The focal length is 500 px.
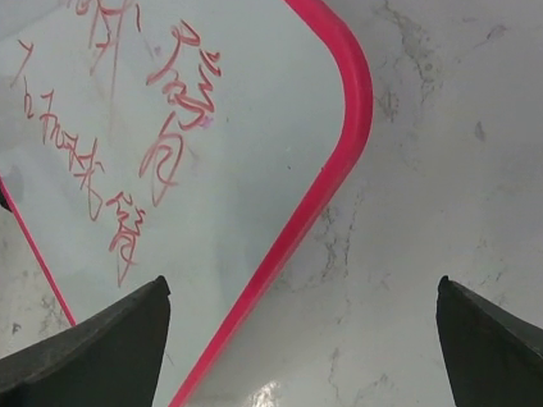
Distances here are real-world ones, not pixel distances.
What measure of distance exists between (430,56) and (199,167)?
7.21 inches

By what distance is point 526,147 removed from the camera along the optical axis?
26.8cm

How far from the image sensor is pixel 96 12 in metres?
0.219

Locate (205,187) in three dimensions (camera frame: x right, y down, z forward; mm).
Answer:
(-24, -6, 186)

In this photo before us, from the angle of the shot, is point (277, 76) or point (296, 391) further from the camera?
point (296, 391)

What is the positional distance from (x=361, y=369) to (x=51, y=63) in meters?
0.235

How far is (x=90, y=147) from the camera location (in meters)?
0.253

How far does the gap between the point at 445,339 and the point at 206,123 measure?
0.105 metres

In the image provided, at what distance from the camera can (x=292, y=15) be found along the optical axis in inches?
5.39

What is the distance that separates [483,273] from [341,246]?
0.273 ft

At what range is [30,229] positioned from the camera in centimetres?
36.0

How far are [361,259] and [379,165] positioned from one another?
0.058 metres

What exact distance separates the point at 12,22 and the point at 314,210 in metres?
0.238

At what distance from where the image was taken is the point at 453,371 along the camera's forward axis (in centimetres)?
12.7

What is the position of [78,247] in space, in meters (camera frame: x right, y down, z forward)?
(-0.111, 0.026, 0.297)

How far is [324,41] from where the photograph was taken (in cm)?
13.0

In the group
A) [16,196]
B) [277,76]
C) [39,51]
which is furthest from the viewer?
[16,196]

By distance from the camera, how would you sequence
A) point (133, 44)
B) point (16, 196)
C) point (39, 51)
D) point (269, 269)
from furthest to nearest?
point (16, 196), point (39, 51), point (133, 44), point (269, 269)

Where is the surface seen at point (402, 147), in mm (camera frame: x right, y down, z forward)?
(79, -33, 297)

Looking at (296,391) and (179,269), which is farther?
(296,391)

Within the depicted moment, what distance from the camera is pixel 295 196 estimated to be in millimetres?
152

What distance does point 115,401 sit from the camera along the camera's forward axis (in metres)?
0.109

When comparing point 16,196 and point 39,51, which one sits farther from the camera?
point 16,196
